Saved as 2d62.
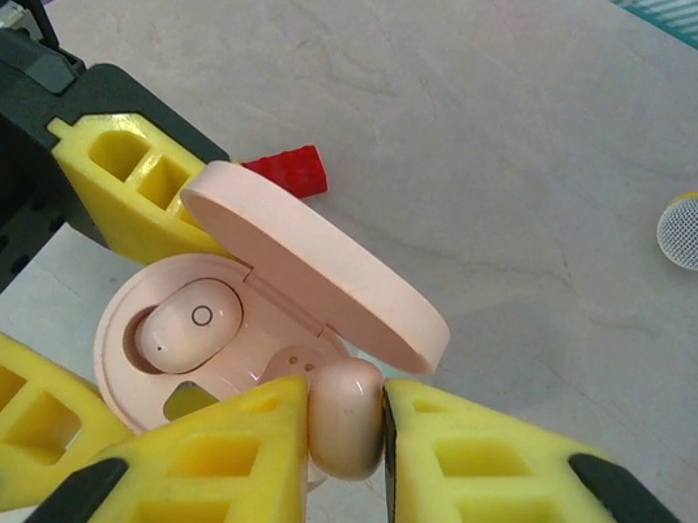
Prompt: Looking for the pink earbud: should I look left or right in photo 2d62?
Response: left

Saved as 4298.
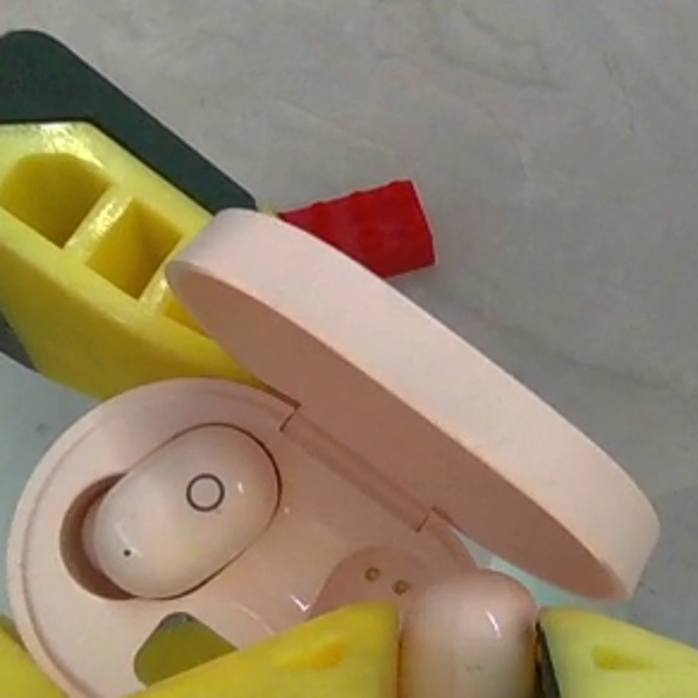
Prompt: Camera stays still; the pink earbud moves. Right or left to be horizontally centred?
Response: right

